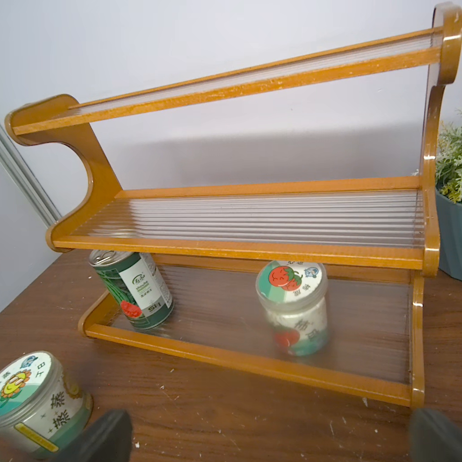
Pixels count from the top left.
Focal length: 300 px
Q1. Left or right of the claw is the green can?
A1. left

Q2. How far the fingers are from the sunflower jar at pixel (x=32, y=407), in mm? Digits only.
A2. 353

Q3. 460 mm forward along the gripper axis — would that still leave it short of the green can?
A3. no

